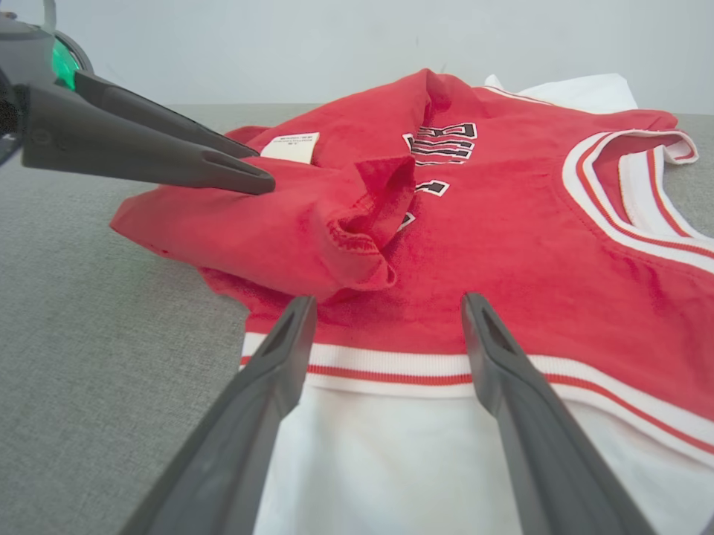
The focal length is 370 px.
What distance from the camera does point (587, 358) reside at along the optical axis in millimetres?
112

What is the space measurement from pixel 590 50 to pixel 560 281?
0.442m

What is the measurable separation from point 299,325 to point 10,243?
0.904 ft

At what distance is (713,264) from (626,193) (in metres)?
0.064

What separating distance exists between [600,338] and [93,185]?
353 millimetres

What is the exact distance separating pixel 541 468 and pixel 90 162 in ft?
0.517

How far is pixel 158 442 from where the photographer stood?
0.142 meters

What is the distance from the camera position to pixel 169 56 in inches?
25.83

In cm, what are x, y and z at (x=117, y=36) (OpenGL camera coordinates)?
(-40.2, 39.0, -67.0)

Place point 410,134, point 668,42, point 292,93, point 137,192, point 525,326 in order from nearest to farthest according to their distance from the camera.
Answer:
point 525,326
point 410,134
point 137,192
point 668,42
point 292,93

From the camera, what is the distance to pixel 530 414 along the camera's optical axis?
6.6 centimetres

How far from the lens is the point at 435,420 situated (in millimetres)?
119

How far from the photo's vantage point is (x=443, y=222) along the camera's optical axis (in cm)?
18.6

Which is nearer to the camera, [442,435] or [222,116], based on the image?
[442,435]

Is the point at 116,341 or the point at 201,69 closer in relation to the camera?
the point at 116,341

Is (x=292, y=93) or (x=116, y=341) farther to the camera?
(x=292, y=93)

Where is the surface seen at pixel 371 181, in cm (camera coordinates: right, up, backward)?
(0.7, 4.0, -17.5)

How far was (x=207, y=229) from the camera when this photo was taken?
0.167m

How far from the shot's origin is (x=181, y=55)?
646mm

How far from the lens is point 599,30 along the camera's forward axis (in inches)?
16.08

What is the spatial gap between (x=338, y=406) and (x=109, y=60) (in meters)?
0.833

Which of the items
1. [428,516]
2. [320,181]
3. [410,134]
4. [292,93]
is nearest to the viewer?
[428,516]

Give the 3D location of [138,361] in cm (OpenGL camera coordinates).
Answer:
(-9.7, -4.2, -17.0)
